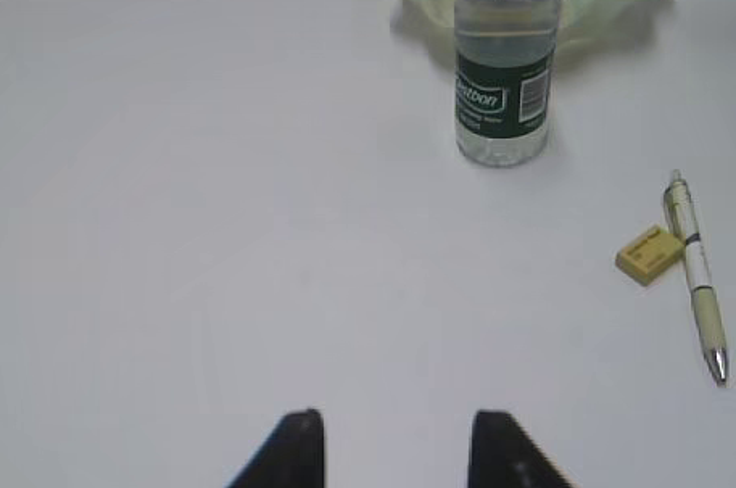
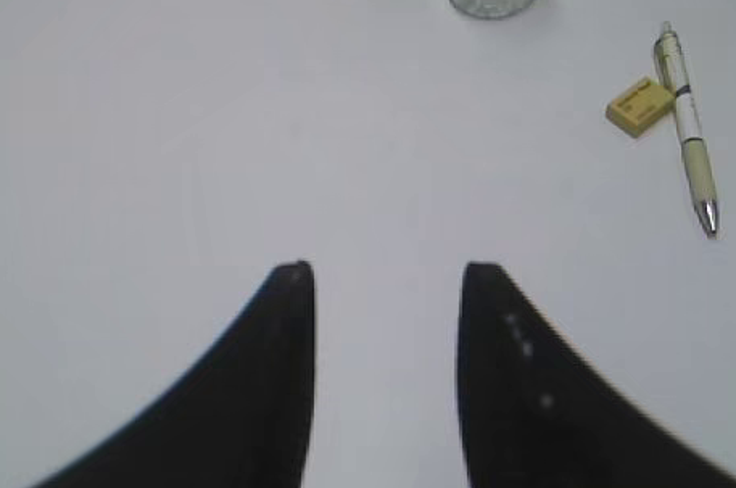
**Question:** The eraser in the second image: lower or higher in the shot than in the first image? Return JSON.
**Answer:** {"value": "higher"}

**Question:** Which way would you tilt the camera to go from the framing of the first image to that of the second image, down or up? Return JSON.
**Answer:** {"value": "down"}

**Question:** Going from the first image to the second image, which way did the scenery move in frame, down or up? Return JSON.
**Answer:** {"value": "up"}

